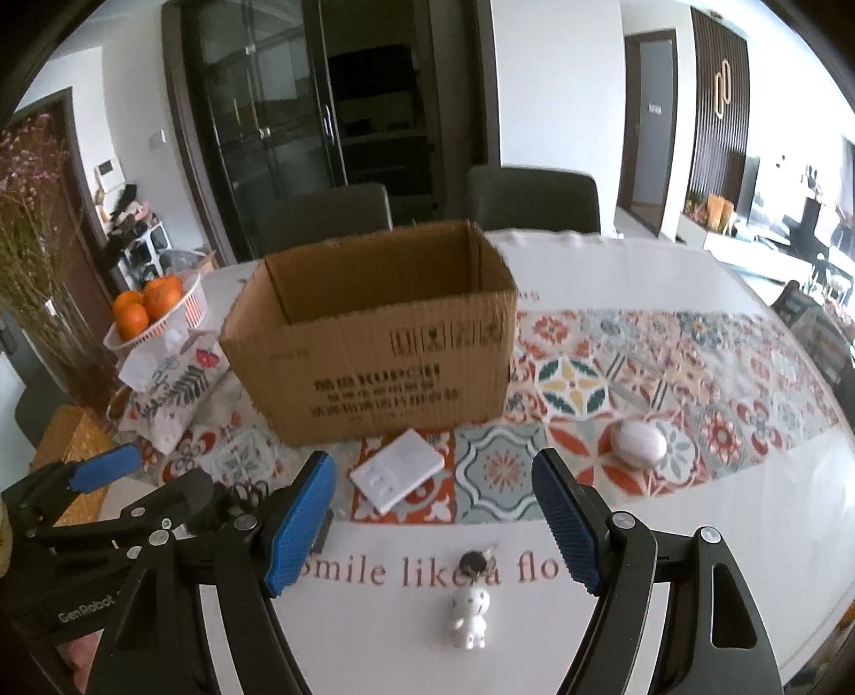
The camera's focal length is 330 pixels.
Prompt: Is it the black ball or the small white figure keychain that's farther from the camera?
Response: the black ball

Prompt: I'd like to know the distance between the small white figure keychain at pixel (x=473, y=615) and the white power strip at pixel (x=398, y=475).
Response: 13.5 cm

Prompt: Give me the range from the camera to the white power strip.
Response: 27.4 cm

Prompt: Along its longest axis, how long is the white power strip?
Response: 7.6 cm

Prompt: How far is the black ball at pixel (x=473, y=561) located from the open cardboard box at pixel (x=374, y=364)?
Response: 17.2 cm

